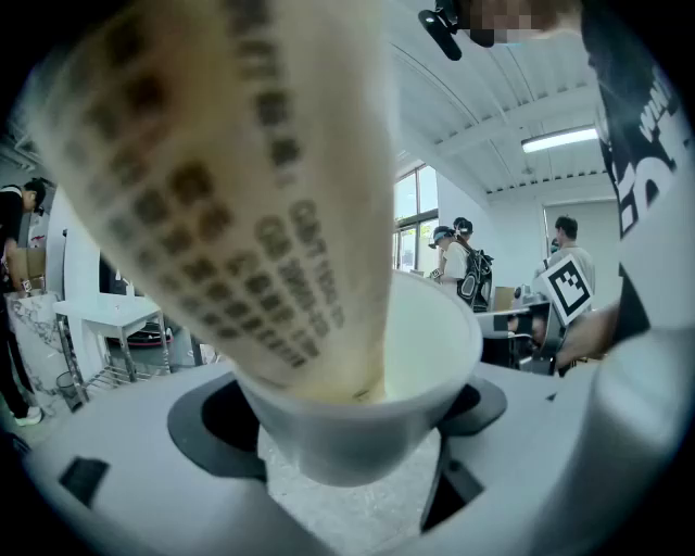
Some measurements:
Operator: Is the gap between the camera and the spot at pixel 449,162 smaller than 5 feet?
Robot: No.
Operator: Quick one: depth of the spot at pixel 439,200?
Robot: Approximately 12.0 feet.
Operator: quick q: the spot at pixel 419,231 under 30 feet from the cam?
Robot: Yes.
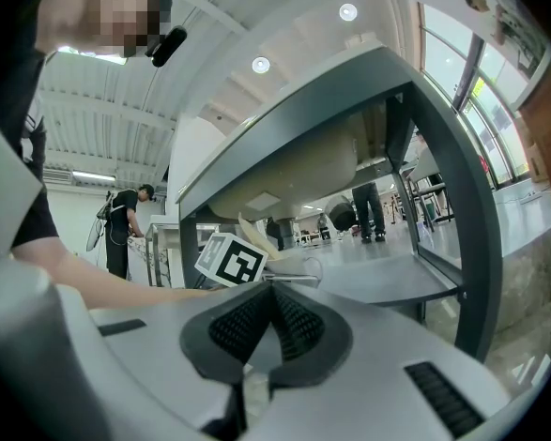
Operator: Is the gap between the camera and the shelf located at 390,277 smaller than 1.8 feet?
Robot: Yes.
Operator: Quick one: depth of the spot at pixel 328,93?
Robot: Approximately 0.4 feet.
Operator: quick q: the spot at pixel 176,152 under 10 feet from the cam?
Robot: Yes.
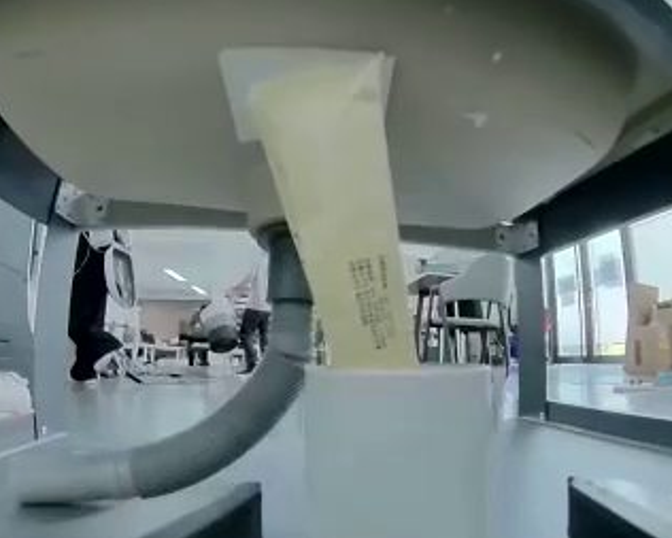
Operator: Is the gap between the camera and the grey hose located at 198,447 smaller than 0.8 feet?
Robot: Yes.
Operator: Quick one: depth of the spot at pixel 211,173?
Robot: Approximately 0.8 feet.
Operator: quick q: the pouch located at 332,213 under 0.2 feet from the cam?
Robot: No.
